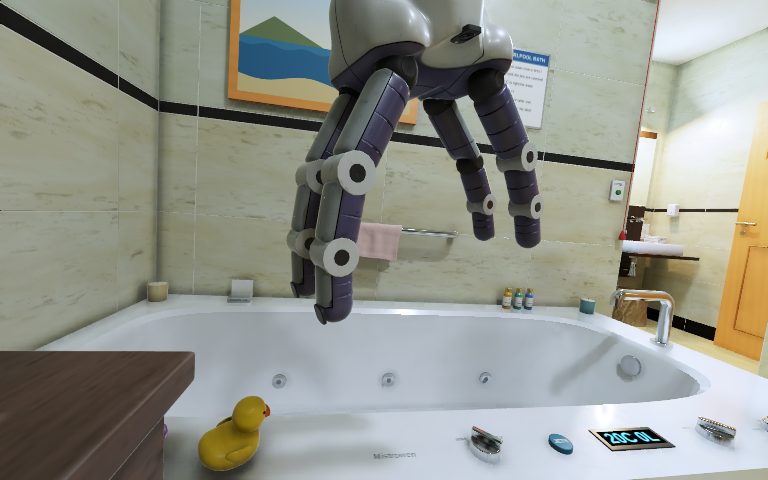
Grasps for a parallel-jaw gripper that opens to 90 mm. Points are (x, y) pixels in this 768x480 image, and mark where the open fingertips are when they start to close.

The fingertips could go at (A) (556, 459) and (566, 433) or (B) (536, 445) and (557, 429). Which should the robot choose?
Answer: A

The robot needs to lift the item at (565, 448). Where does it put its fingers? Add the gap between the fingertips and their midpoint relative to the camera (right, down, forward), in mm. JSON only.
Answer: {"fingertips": [[553, 430], [568, 463]], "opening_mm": 69, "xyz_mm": [281, 326, 458]}

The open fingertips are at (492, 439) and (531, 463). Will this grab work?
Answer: No

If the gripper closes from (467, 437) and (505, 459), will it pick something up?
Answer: Yes

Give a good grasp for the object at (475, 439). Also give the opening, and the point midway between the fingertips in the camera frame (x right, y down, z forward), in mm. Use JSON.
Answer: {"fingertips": [[467, 436], [504, 462]], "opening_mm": 59, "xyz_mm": [151, 313, 432]}

